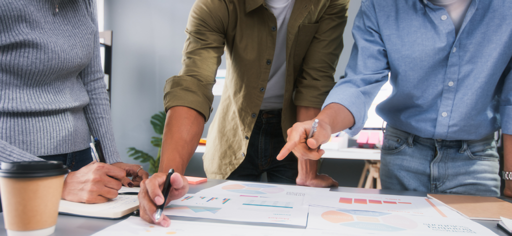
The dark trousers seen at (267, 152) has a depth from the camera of 122.5 cm.
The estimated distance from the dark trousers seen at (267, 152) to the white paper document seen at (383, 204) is 52.8 cm.
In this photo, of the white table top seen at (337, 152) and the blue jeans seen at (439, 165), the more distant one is the white table top.
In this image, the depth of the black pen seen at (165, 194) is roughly 63.9 cm.
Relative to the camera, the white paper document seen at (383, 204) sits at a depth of 75.0 cm.
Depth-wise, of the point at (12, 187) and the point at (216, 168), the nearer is the point at (12, 187).
